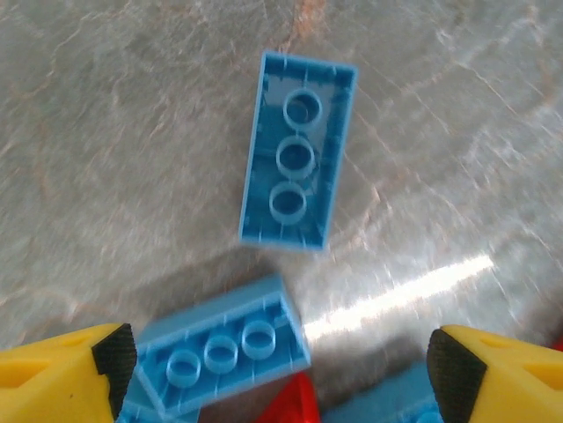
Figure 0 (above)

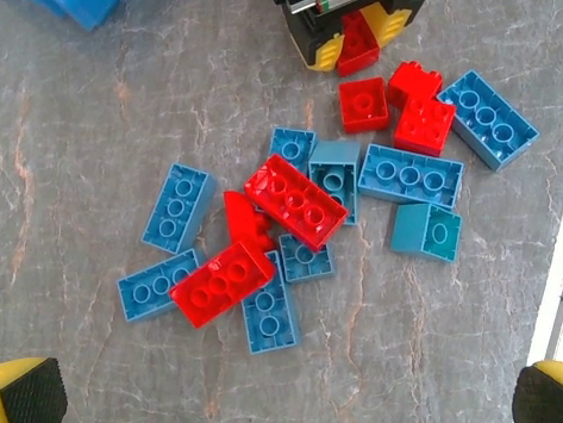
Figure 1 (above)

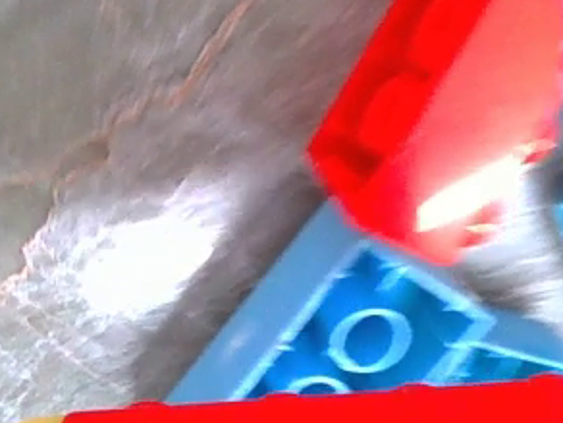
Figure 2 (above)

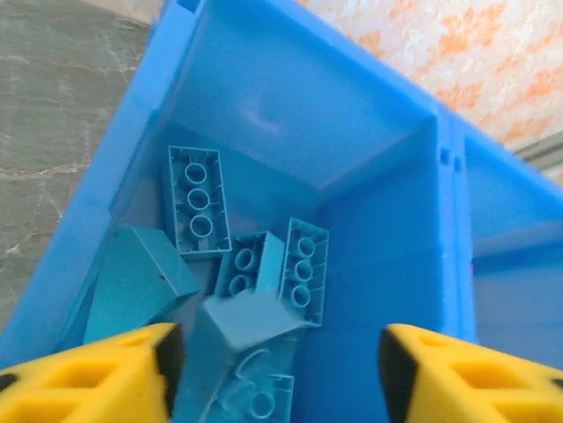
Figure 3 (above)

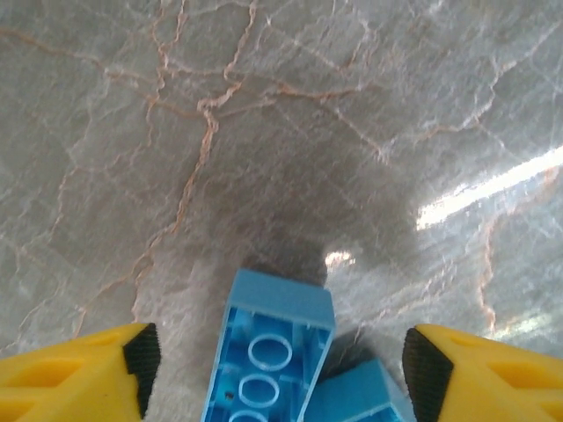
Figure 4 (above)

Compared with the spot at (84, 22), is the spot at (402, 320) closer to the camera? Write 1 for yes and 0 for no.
0
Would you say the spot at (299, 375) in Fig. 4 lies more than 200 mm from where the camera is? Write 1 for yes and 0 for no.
0
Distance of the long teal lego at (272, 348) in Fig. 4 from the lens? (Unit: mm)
The camera is 104 mm from the long teal lego at (272, 348) in Fig. 4.
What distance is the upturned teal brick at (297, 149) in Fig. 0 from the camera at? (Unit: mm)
Around 121 mm.
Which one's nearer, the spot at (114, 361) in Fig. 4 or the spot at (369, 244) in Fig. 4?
The spot at (114, 361) in Fig. 4, it seems.
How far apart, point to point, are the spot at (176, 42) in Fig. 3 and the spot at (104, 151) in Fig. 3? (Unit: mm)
It's about 54 mm.
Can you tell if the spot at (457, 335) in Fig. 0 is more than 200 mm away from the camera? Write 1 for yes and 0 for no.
0
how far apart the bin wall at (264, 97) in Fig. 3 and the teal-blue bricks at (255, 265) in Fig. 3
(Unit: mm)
It's about 97 mm.
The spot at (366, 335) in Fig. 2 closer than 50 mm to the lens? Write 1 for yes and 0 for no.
0
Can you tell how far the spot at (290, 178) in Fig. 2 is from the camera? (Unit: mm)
141 mm or so.
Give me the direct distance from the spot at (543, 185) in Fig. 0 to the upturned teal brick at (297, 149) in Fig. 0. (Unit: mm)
They're about 110 mm apart.
